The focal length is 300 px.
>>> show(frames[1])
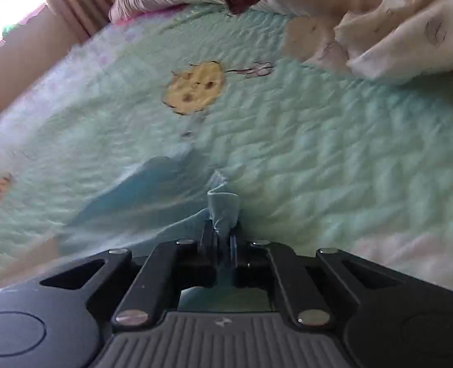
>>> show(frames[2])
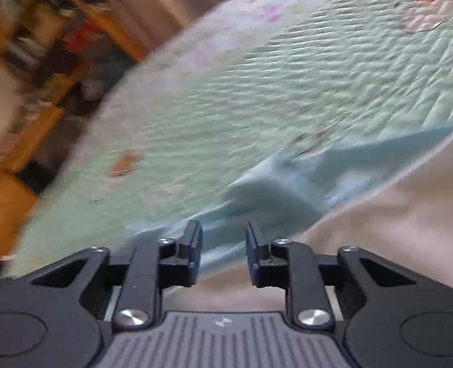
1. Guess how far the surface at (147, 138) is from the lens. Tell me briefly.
It's 22.7 inches away.
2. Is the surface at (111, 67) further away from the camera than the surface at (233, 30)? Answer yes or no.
Yes
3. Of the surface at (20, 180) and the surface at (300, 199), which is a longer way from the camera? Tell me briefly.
The surface at (20, 180) is more distant.
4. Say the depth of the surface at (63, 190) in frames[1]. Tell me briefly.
Roughly 11.6 inches from the viewpoint.
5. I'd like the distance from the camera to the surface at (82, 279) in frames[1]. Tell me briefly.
The surface at (82, 279) in frames[1] sits about 2.9 inches away.
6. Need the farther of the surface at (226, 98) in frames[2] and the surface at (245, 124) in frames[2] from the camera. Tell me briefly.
It's the surface at (226, 98) in frames[2].
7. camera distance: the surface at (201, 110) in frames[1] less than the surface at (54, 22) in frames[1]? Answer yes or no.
Yes
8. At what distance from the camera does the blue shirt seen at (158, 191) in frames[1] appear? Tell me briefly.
Depth: 7.7 inches.
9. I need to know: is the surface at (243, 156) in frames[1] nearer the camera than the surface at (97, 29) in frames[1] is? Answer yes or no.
Yes
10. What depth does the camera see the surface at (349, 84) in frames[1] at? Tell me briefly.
Looks like 7.7 inches.
